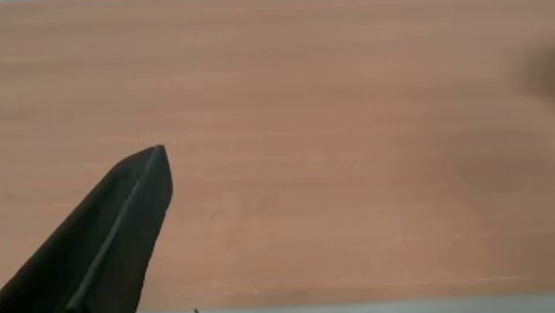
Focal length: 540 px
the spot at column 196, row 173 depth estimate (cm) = 46.1
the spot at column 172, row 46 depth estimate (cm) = 65.9
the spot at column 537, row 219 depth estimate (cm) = 37.5
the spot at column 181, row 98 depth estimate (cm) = 56.3
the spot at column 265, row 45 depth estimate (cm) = 64.3
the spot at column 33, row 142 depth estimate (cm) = 52.3
